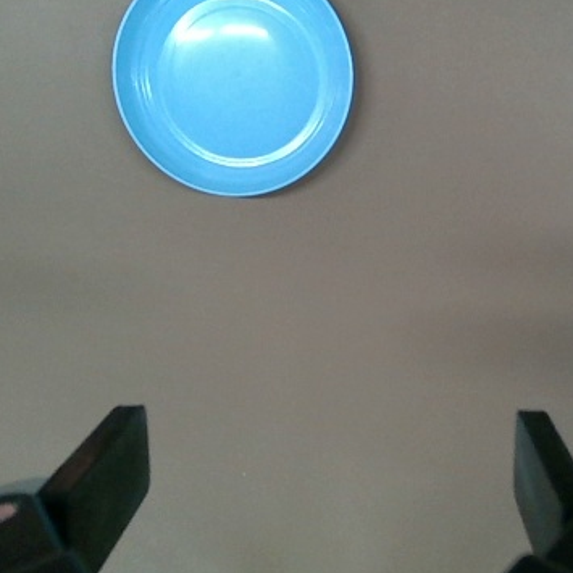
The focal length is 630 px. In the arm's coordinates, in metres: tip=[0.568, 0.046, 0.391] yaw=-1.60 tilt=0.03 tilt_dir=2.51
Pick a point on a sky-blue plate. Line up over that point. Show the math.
Sky-blue plate: pixel (233, 62)
Where the gripper would land: (370, 202)
Error right in the image ≈ -0.115 m
Error up in the image ≈ 0.122 m
Image right, in the arm's axes = (cos(yaw), sin(yaw)) = (cos(-1.60), sin(-1.60)) = (-0.029, -1.000)
Image up, in the arm's axes = (-sin(yaw), cos(yaw)) = (1.000, -0.029)
Move = error right · image right + error up · image up = -0.115 · (-0.029, -1.000) + 0.122 · (1.000, -0.029) = (0.125, 0.111) m
New position = tip + move = (0.568, 0.046) + (0.125, 0.111) = (0.693, 0.157) m
Distance to move = √(0.125² + 0.111²) = 0.167 m
Lined up before moving (within 0.02 m)? 0.167 ≥ 0.02, so no
